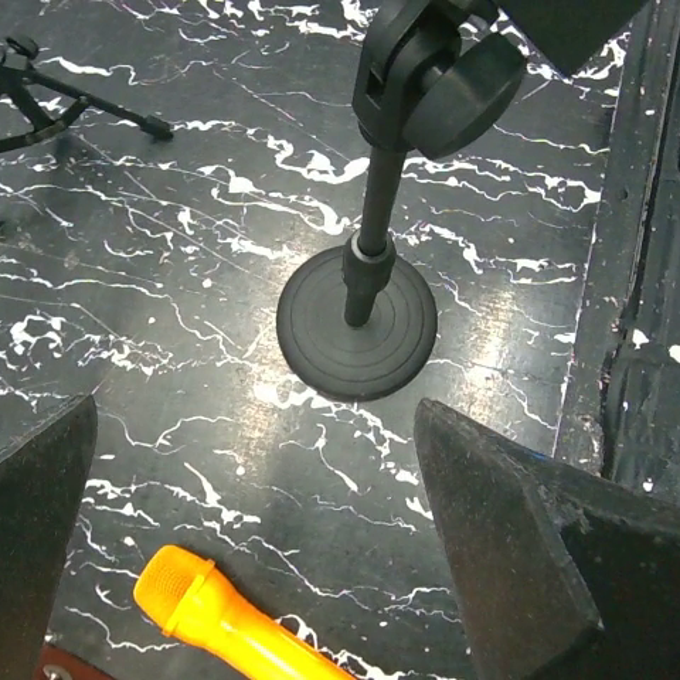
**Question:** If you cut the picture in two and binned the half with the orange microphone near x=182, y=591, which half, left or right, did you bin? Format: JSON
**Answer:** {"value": "left"}

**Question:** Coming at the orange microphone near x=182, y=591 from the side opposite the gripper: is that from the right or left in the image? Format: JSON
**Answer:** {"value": "left"}

